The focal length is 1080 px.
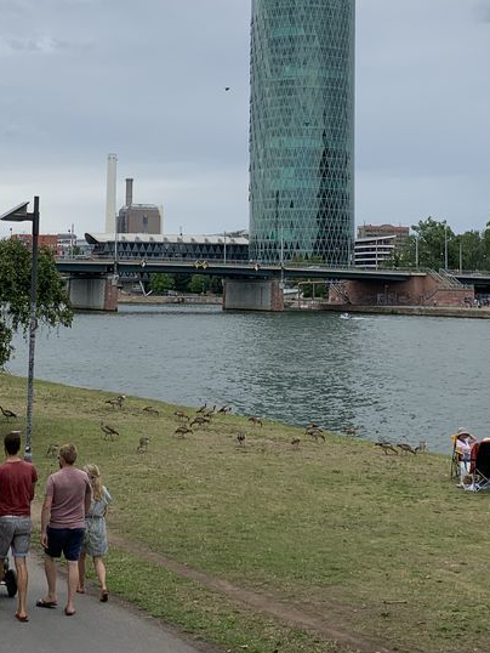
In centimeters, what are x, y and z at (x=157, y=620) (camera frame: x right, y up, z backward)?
(-100, -325, -1256)

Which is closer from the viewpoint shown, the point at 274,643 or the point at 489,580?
the point at 274,643

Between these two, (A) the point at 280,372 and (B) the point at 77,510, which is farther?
(A) the point at 280,372

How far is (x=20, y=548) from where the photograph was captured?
1265 cm

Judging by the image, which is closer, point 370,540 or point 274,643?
point 274,643

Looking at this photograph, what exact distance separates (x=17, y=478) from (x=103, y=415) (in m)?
22.2

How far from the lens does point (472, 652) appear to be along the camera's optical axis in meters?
12.1

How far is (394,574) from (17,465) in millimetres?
5779

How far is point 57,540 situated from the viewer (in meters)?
13.1

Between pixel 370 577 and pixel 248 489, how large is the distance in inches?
280

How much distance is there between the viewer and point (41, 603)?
42.2 ft

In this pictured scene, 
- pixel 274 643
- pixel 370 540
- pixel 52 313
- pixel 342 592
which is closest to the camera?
pixel 274 643

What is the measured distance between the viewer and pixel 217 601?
13.5 metres

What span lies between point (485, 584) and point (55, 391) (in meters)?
28.3

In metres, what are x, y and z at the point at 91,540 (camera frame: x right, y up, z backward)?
(-1.85, -2.54, -13.33)

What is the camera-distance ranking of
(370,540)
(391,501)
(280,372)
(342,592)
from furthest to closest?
1. (280,372)
2. (391,501)
3. (370,540)
4. (342,592)

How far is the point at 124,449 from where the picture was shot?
26.9 metres

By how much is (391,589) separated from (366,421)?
29.5 m

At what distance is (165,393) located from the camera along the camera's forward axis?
5249 cm

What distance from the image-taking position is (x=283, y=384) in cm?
5967

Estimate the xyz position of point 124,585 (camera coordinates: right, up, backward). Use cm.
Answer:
(-152, -319, -1392)

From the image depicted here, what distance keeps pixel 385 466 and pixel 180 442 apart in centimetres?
559

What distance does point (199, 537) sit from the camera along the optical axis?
1746cm
